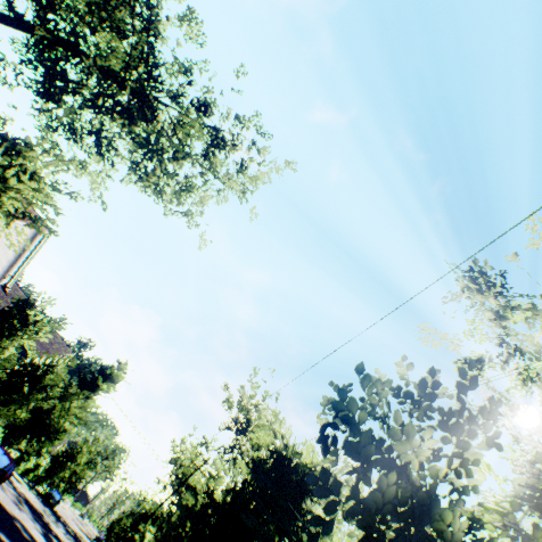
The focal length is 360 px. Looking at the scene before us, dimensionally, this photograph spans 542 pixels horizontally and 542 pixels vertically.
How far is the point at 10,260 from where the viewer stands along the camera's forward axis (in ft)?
109

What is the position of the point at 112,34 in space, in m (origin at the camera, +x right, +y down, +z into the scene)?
(-7.20, -10.78, 18.64)

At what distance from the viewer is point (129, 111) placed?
1372 cm

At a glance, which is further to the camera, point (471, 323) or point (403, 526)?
point (471, 323)

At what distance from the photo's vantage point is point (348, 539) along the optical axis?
5.55 meters

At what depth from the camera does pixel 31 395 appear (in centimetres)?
2058

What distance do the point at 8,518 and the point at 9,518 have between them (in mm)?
342

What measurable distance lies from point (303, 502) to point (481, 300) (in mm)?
6040

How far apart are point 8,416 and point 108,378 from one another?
2583cm

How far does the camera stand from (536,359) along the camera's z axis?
1.43 m

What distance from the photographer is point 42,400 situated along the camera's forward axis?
68.6ft

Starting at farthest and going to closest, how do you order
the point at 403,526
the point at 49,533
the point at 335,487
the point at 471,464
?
1. the point at 49,533
2. the point at 403,526
3. the point at 471,464
4. the point at 335,487

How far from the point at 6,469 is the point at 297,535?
2766cm

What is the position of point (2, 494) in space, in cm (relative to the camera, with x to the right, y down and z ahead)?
(-1739, 1474, 2405)

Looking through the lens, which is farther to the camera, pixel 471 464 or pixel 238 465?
pixel 238 465

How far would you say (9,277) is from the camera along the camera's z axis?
34643 millimetres

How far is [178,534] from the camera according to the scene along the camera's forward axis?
6.70 m

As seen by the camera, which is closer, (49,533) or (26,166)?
(26,166)

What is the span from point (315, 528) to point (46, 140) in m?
11.4

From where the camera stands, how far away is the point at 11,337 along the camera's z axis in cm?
1510

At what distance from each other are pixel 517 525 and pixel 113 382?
48.8 meters

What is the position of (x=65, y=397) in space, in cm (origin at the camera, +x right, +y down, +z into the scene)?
(-1470, 933, 2689)

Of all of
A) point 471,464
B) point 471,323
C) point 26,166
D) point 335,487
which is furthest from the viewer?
point 26,166
